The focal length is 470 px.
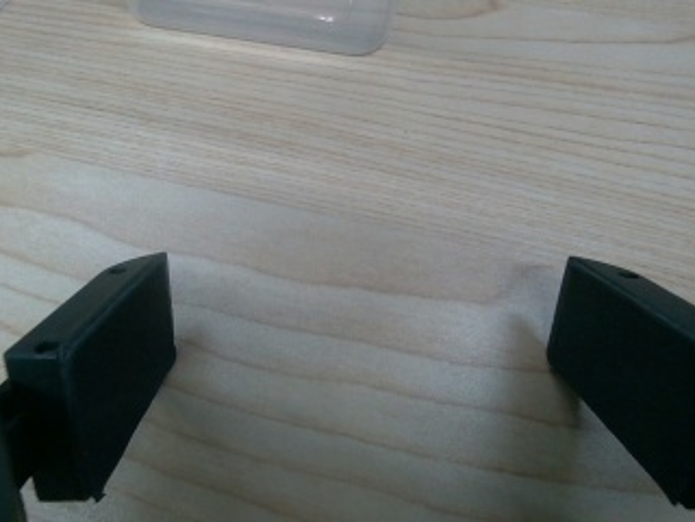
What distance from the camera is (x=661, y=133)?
136mm

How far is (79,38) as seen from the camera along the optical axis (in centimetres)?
14.3

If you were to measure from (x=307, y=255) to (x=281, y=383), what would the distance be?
0.03m

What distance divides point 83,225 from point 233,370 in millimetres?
54

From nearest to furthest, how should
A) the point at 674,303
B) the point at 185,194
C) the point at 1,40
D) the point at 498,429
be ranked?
the point at 674,303 < the point at 498,429 < the point at 185,194 < the point at 1,40

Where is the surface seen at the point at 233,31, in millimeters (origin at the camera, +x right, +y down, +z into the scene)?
(-36, -73, 147)

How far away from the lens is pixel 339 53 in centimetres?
14.5

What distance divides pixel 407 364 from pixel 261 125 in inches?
2.97

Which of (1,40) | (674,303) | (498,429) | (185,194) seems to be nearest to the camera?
(674,303)

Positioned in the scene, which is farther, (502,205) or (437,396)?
(502,205)

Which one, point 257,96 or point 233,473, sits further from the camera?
point 257,96

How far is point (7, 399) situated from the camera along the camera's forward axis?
0.175 feet

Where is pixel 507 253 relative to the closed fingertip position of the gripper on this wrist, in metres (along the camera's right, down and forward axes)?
(0.037, -0.008, 0.002)

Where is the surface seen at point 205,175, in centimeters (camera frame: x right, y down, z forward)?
(-3.7, -2.2, 12.1)

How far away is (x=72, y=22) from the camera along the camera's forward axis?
0.480ft

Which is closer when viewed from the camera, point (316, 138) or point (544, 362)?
point (544, 362)

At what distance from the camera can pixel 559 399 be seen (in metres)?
0.10

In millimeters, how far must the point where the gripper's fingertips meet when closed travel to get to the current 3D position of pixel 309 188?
28

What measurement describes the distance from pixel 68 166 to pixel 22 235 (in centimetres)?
2.2

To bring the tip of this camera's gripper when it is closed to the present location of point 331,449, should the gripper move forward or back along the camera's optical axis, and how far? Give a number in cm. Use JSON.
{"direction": "back", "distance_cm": 2.1}

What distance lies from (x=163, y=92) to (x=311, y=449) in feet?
0.35

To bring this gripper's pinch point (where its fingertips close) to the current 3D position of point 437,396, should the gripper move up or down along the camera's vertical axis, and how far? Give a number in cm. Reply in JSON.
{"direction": "down", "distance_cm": 2.1}

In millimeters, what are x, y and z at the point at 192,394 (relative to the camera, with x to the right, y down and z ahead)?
(-32, 27, 95)

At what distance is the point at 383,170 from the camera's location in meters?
0.12

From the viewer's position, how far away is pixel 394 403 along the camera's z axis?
0.316 ft

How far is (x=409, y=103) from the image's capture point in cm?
13.7
